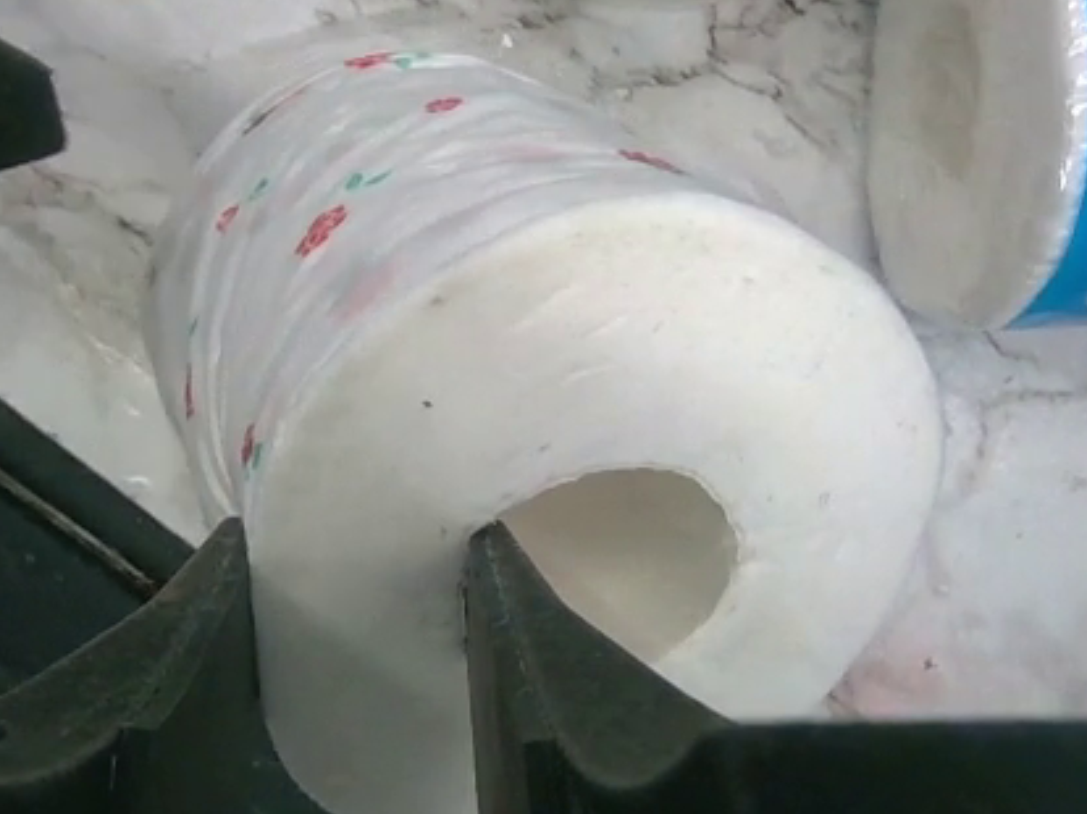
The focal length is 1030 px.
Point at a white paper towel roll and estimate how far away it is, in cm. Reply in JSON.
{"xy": [450, 311], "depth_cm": 11.9}
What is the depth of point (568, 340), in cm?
12.2
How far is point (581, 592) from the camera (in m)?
0.15
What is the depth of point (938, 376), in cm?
29.0
